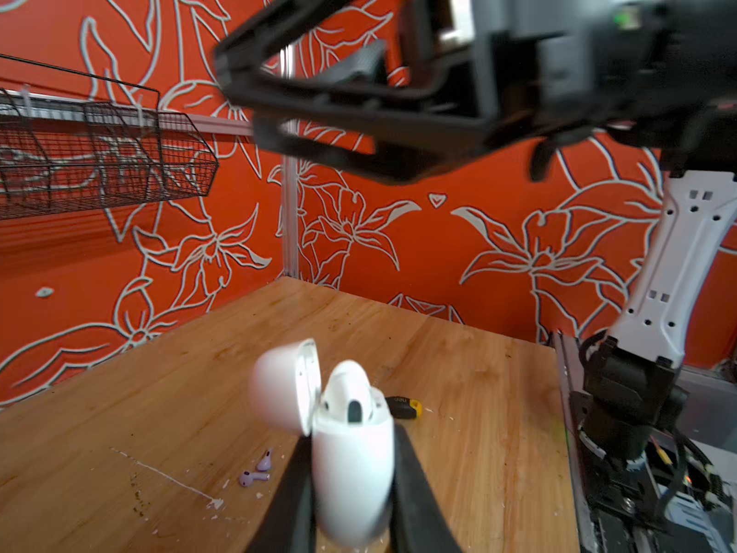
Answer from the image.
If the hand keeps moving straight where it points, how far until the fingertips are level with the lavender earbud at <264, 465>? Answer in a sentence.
Along the gripper's pointing direction, the lavender earbud at <264, 465> lies ahead of the fingertips by 0.172 meters.
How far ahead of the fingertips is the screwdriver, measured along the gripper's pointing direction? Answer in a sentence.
Along where the gripper points, the separation between its tips and the screwdriver is 0.251 meters.
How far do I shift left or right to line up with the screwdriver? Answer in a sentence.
The side offset from the fingertips to the screwdriver works out to 0.084 meters right.
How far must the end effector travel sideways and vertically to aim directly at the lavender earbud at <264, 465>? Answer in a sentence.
To point right at the lavender earbud at <264, 465>, I need to shift 0.100 meters left and 0.279 meters down.
